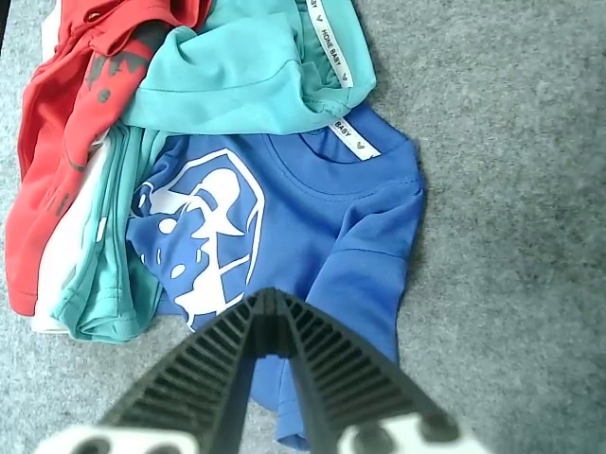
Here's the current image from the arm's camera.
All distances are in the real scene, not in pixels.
The spot at 260,128 and the spot at 68,181 are 12.7 cm apart.
The spot at 260,128 is at a depth of 27.6 cm.
Comparing how far the spot at 257,145 and the spot at 412,408 are from the camera, the farther is the spot at 257,145.
Between the spot at 397,60 and the spot at 412,408, the distance is 23.2 cm.
